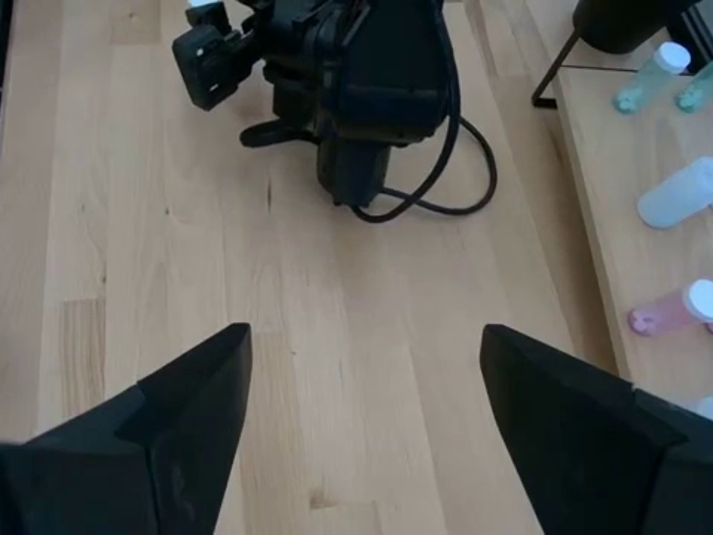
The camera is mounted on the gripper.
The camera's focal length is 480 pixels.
Query: Tell me the distance from the camera to the spot at pixel (12, 150). [cm]
Result: About 39.9 centimeters.
Query: depth of the spot at pixel (523, 358)
[cm]
Result: About 8.9 centimeters.
Query: How far is the spot at pixel (554, 467) away from the spot at pixel (409, 40)? [cm]
Result: About 23.6 centimeters.
Query: Length of the straight line joining the spot at pixel (523, 358) and the spot at pixel (639, 513)? [cm]
Result: About 3.0 centimeters.
